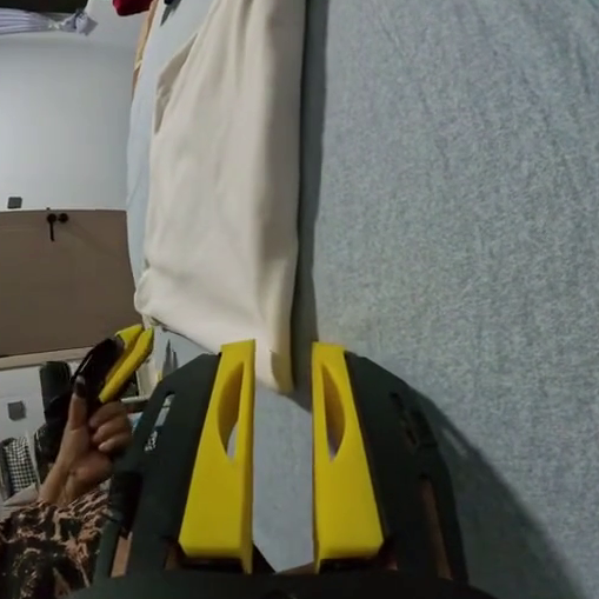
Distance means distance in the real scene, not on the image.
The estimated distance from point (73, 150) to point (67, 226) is one hundred thirty-two centimetres.
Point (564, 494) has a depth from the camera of eight centimetres.
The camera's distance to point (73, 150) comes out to two hundred fifty-one centimetres.
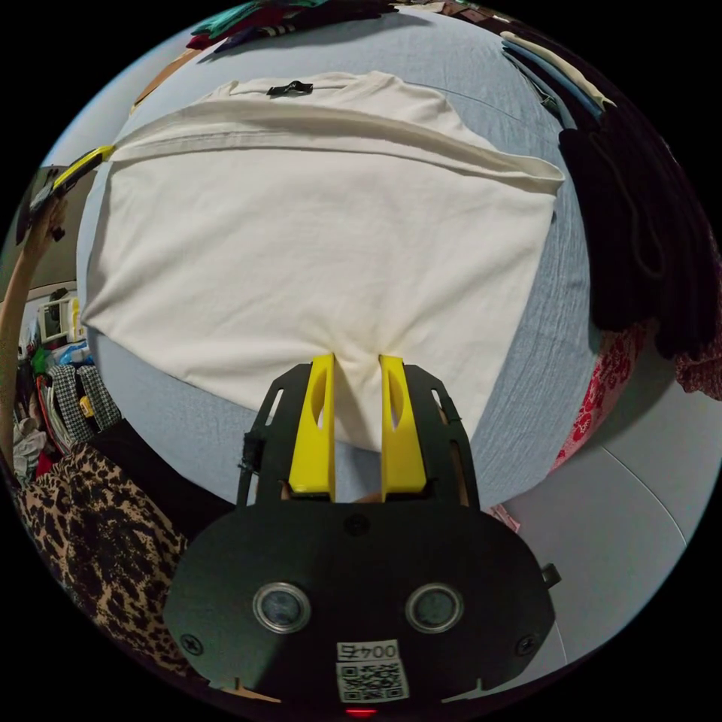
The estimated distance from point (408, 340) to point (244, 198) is twenty-two centimetres.
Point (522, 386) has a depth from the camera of twenty-one centimetres.
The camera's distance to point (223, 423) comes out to twenty-two centimetres.
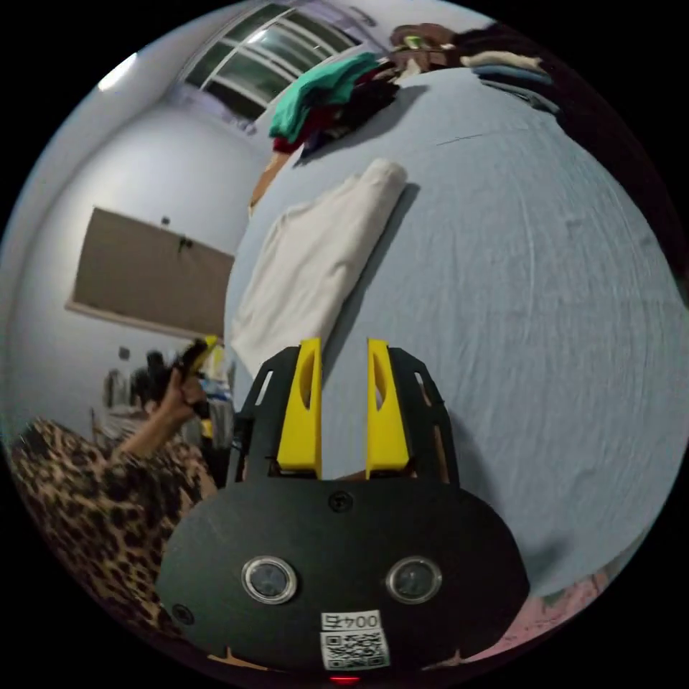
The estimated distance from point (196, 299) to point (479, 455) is two hundred fifty-two centimetres.
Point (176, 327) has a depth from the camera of one hundred seventy-eight centimetres.
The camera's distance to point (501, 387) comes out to thirteen centimetres.
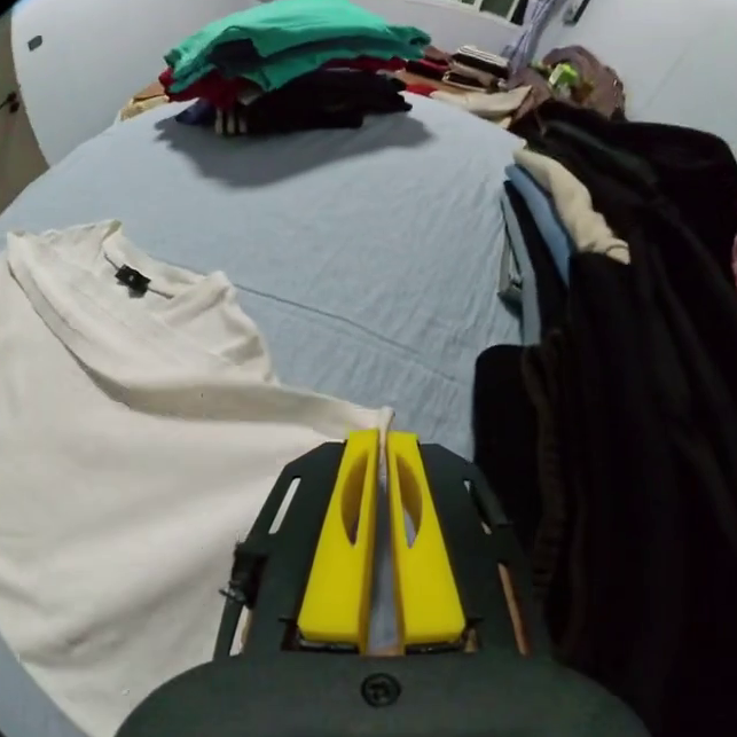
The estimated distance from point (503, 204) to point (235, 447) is forty-seven centimetres.
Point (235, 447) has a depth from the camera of twenty-two centimetres.
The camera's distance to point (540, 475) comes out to seventeen centimetres.
